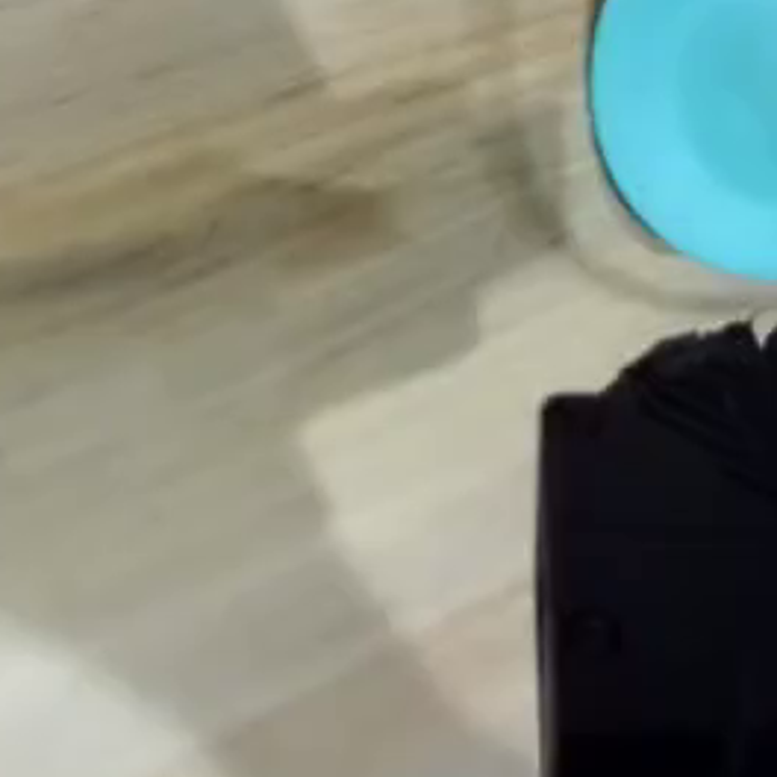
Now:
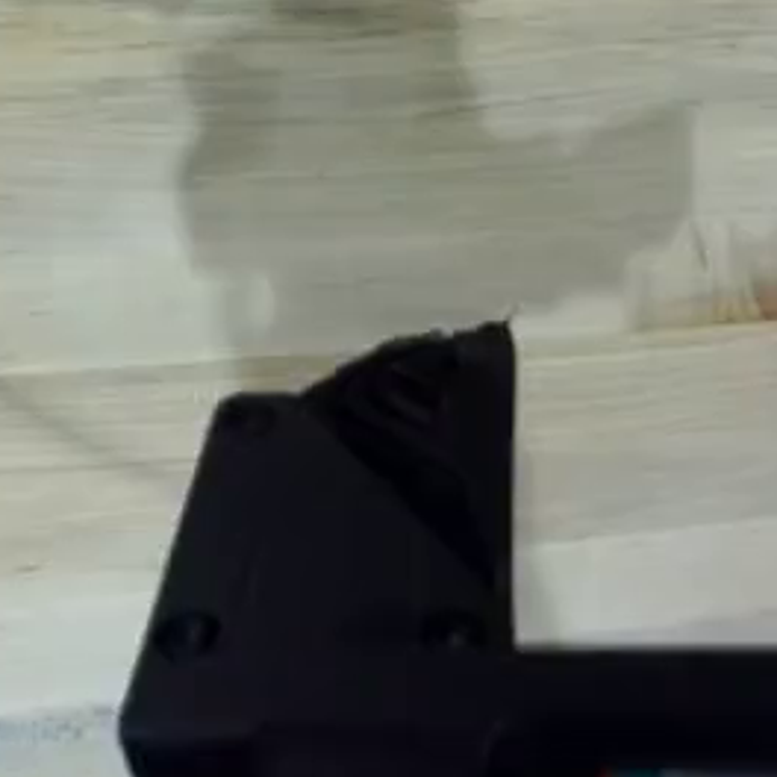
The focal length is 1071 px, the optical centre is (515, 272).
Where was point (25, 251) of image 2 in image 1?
out of view
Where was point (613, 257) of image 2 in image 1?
hidden
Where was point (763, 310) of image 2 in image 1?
hidden
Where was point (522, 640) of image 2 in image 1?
out of view
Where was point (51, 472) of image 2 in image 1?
out of view
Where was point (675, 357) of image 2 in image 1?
hidden
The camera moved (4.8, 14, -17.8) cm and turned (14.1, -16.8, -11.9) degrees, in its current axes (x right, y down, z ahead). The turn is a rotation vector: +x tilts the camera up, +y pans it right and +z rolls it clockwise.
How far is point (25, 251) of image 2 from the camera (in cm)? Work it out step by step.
Match in image 1: out of view, so can't triangulate
Depth by eye ≈ 39.3 cm
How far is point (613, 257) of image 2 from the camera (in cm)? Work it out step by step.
Match in image 1: hidden, so can't triangulate
Depth by eye ≈ 44.6 cm
